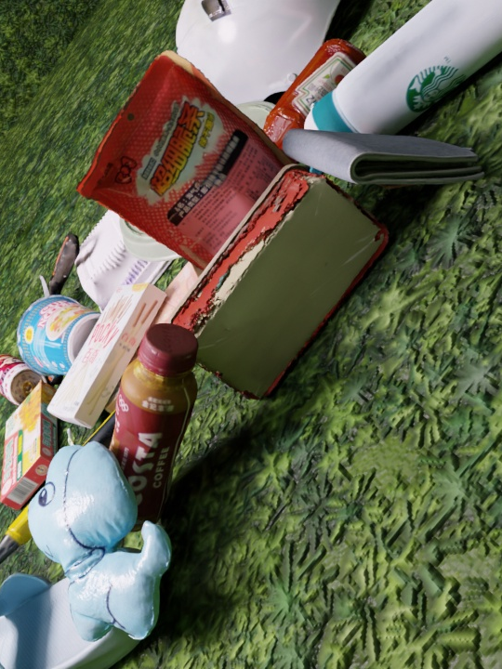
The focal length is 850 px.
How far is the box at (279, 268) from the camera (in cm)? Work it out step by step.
Edges: (345, 194), (207, 371)
Physical size ≈ 17.1 cm
Size in pixels = √((345 - 207)² + (371 - 194)²) = 224 px
Distance = focal length · physical size / size in pixels = 850 · 17.1 / 224 = 64.9 cm
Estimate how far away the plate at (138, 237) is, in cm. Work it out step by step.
Edges: (125, 249), (273, 107)
Physical size ≈ 22.1 cm
Size in pixels = √((273 - 125)² + (249 - 107)²) = 205 px
Distance = focal length · physical size / size in pixels = 850 · 22.1 / 205 = 91.6 cm
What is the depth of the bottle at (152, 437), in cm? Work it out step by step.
Edges: (192, 332), (136, 528)
Physical size ≈ 15.5 cm
Size in pixels = √((192 - 136)² + (528 - 332)²) = 204 px
Distance = focal length · physical size / size in pixels = 850 · 15.5 / 204 = 64.6 cm
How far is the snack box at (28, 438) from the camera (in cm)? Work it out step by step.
Edges: (35, 386), (25, 505)
Physical size ≈ 13.8 cm
Size in pixels = √((35 - 25)² + (505 - 386)²) = 119 px
Distance = focal length · physical size / size in pixels = 850 · 13.8 / 119 = 98.6 cm
